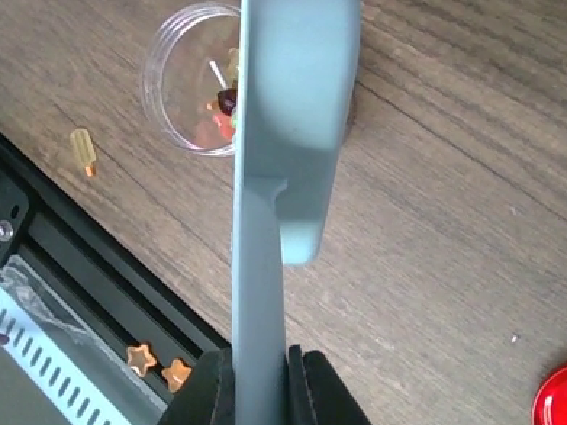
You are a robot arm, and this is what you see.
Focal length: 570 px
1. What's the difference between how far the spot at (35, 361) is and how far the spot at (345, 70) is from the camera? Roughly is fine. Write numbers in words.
Three hundred sixteen millimetres
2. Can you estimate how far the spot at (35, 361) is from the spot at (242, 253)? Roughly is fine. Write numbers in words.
Three hundred eighty-five millimetres
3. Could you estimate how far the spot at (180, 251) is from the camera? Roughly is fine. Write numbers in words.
Three hundred seventy-four millimetres
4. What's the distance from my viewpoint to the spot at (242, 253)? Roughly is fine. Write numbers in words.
One hundred one millimetres
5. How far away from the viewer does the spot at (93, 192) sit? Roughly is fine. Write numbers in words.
Three hundred ninety-nine millimetres
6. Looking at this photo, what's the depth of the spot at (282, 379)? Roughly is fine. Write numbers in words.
Eighty-six millimetres
